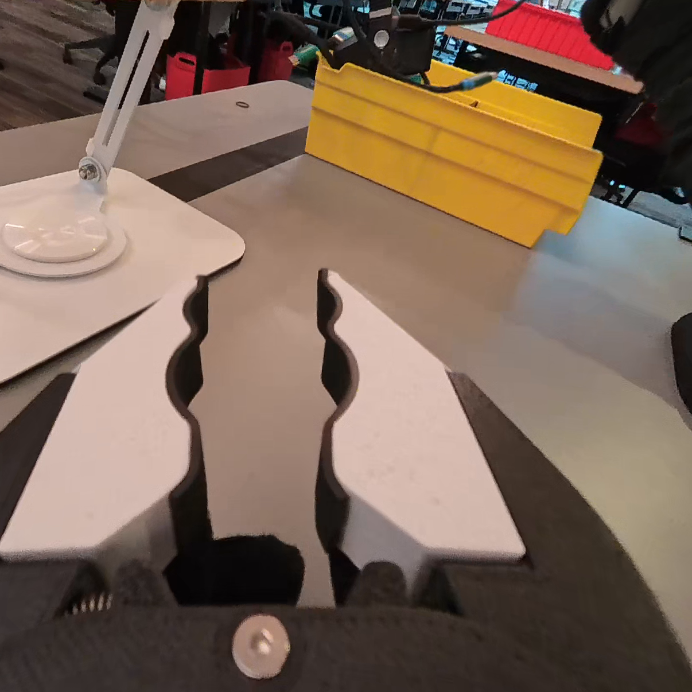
point x=346, y=123 range from camera - 48.7 centimetres
camera depth of point x=555, y=205 - 46.6 centimetres
distance between point x=448, y=179 and point x=616, y=44 - 19.0 centimetres
estimated depth of point x=78, y=489 - 6.5 centimetres
point x=555, y=205 to point x=500, y=146 straight line - 7.6 centimetres
point x=448, y=179 depth estimate - 48.6 centimetres
viewer distance to point x=500, y=146 - 44.9 centimetres
point x=616, y=44 camera depth - 47.7 centimetres
